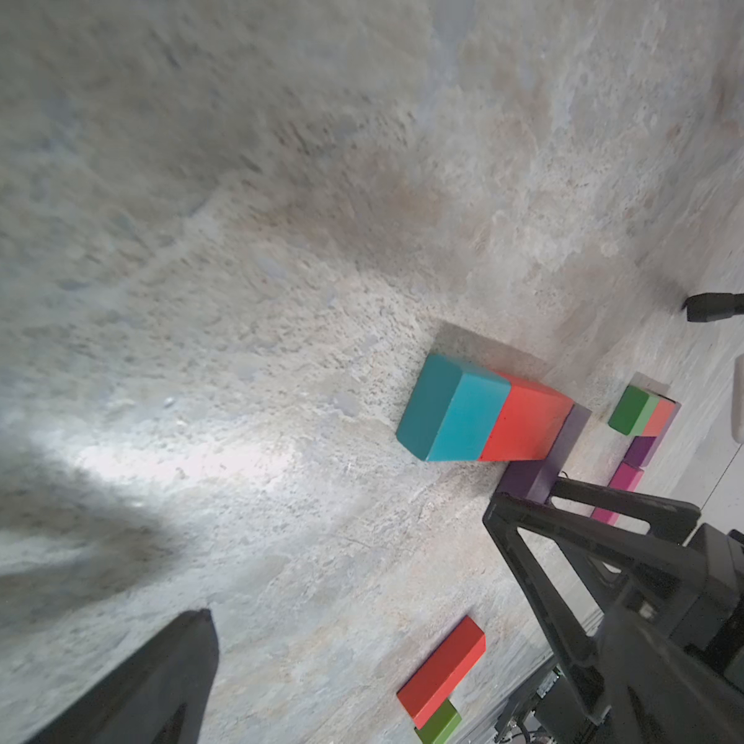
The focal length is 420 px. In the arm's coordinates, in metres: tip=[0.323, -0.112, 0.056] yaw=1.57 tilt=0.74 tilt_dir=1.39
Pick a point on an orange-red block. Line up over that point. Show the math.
Orange-red block: pixel (441, 673)
Spot straight below the gripper: (310, 509)
Offset right in the picture: about 0.055 m
Offset up in the picture: about -0.164 m
Picture right, in the arm's axes = (cos(yaw), sin(yaw)) = (cos(1.57), sin(1.57)) = (0.001, 1.000)
Picture up, in the arm's axes = (-sin(yaw), cos(yaw)) = (-1.000, 0.001)
Move = offset right * picture right + offset up * picture up = 0.055 * (0.001, 1.000) + (-0.164) * (-1.000, 0.001) = (0.164, 0.055) m
Target = tip + move = (0.323, -0.112) + (0.164, 0.055) = (0.487, -0.057) m
Length of the move = sqrt(0.164^2 + 0.055^2) = 0.173 m
Lined up before moving (within 0.02 m)? 0.173 >= 0.02, so no
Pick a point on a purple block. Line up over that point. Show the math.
Purple block: pixel (527, 478)
Spot straight below the gripper: (310, 509)
Offset right in the picture: about 0.100 m
Offset up in the picture: about -0.045 m, after correcting for the viewing angle (in raw pixels, the point is above the landing spot)
Picture right, in the arm's axes = (cos(yaw), sin(yaw)) = (cos(1.57), sin(1.57)) = (0.001, 1.000)
Picture up, in the arm's axes = (-sin(yaw), cos(yaw)) = (-1.000, 0.001)
Move = offset right * picture right + offset up * picture up = 0.100 * (0.001, 1.000) + (-0.045) * (-1.000, 0.001) = (0.045, 0.100) m
Target = tip + move = (0.323, -0.112) + (0.045, 0.100) = (0.368, -0.012) m
Length of the move = sqrt(0.045^2 + 0.100^2) = 0.110 m
Lined up before moving (within 0.02 m)? 0.110 >= 0.02, so no
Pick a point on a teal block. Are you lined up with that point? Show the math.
Teal block: pixel (457, 398)
Spot straight below the gripper: (310, 509)
Offset right in the picture: about 0.044 m
Offset up in the picture: about 0.024 m
Picture right, in the arm's axes = (cos(yaw), sin(yaw)) = (cos(1.57), sin(1.57)) = (0.001, 1.000)
Picture up, in the arm's axes = (-sin(yaw), cos(yaw)) = (-1.000, 0.001)
Move = offset right * picture right + offset up * picture up = 0.044 * (0.001, 1.000) + 0.024 * (-1.000, 0.001) = (-0.024, 0.044) m
Target = tip + move = (0.323, -0.112) + (-0.024, 0.044) = (0.299, -0.068) m
Length of the move = sqrt((-0.024)^2 + 0.044^2) = 0.050 m
Lined up (within 0.02 m)? 0.050 >= 0.02, so no
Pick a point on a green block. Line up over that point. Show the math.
Green block: pixel (635, 409)
Spot straight below the gripper: (310, 509)
Offset right in the picture: about 0.224 m
Offset up in the picture: about -0.068 m, after correcting for the viewing angle (in raw pixels, the point is above the landing spot)
Picture right, in the arm's axes = (cos(yaw), sin(yaw)) = (cos(1.57), sin(1.57)) = (0.001, 1.000)
Picture up, in the arm's axes = (-sin(yaw), cos(yaw)) = (-1.000, 0.001)
Move = offset right * picture right + offset up * picture up = 0.224 * (0.001, 1.000) + (-0.068) * (-1.000, 0.001) = (0.068, 0.224) m
Target = tip + move = (0.323, -0.112) + (0.068, 0.224) = (0.391, 0.112) m
Length of the move = sqrt(0.068^2 + 0.224^2) = 0.234 m
Lined up before moving (within 0.02 m)? 0.234 >= 0.02, so no
